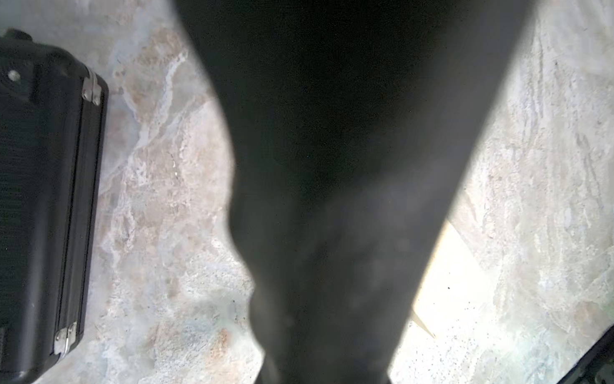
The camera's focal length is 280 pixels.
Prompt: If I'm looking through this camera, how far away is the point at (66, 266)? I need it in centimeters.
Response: About 20.7 cm.

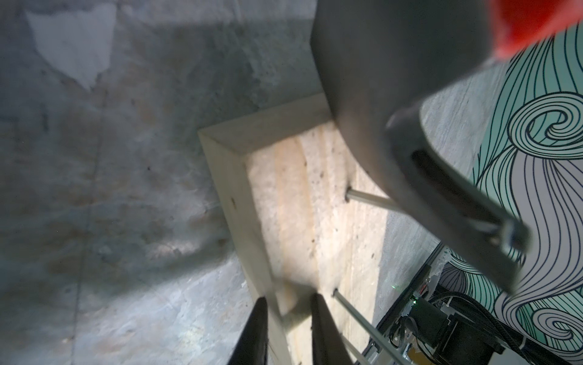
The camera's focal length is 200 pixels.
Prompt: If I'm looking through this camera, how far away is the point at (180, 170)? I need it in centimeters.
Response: About 7.5 cm.

